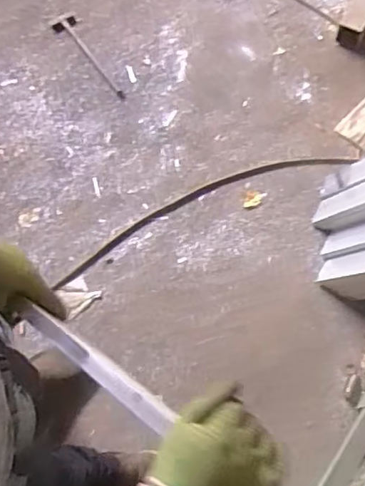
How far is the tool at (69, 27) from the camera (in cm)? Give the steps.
Edge pixels: (50, 20), (125, 97)
True size across the line of sight ≈ 35.3 cm
Size in pixels = √((125 - 50)² + (97 - 20)²) = 107 px
Focal length ≈ 560 px
Distance from the camera = focal length · true size / size in pixels = 560 · 35.3 / 107 = 184.7 cm
